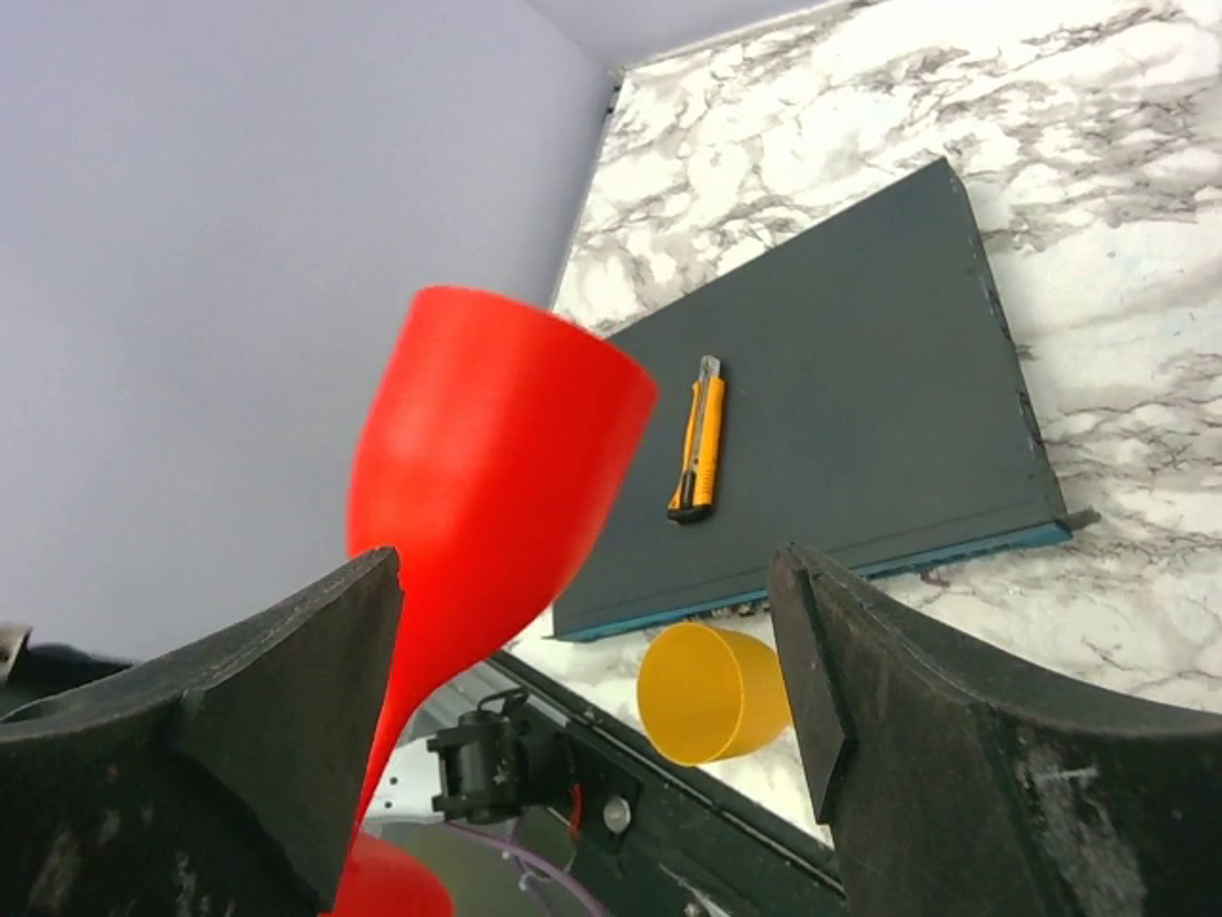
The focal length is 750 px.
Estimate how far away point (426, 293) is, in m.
0.213
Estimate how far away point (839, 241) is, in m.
0.602
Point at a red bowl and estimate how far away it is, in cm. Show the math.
Pixel: (487, 449)
Edge pixels: (348, 514), (556, 596)
Apparent span = √((556 - 348)² + (596 - 514)²) = 224 px
Actual span ≈ 6.3 cm
Depth = focal length · actual span / apparent span = 750 · 6.3 / 224 = 21.1 cm
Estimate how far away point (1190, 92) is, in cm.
49.3
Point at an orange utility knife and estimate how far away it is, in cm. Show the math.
Pixel: (701, 440)
Edge pixels: (688, 520), (719, 360)
Apparent span = √((719 - 688)² + (520 - 360)²) = 163 px
Actual span ≈ 13.9 cm
Depth = focal length · actual span / apparent span = 750 · 13.9 / 163 = 64.0 cm
